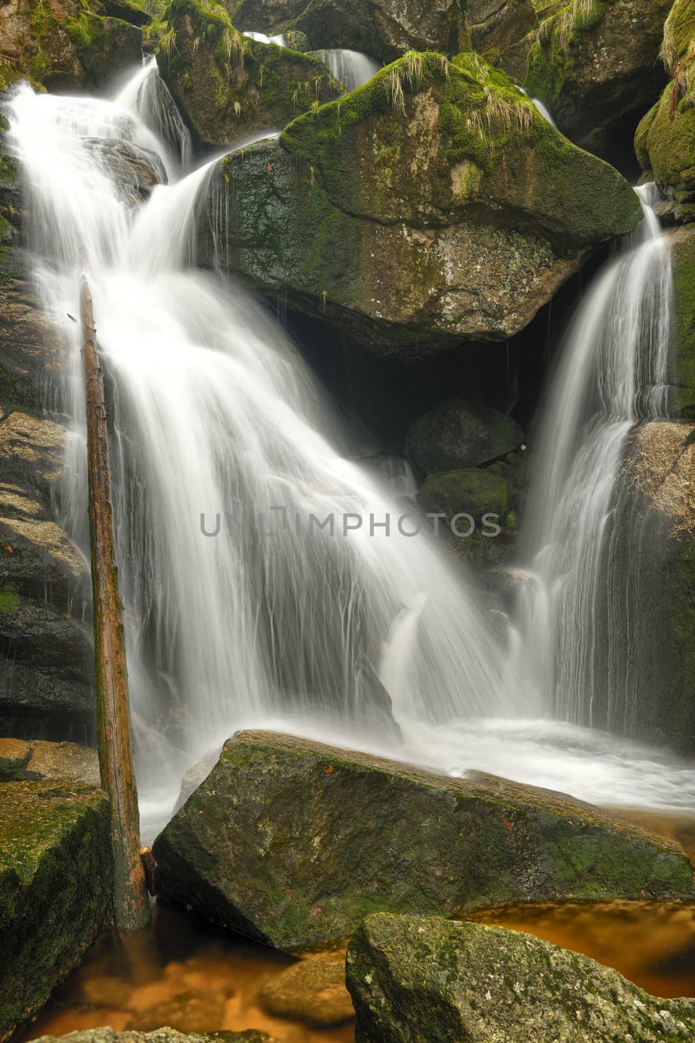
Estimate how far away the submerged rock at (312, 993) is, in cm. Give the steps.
Endpoints: (259, 995), (350, 995)
Real size ≈ 36.0 cm
Size in pixels = 350 − 259 = 91 px
Focal length ≈ 680 px
Depth = focal length × real size / size in pixels = 680 × 36.0 / 91 = 269.0 cm
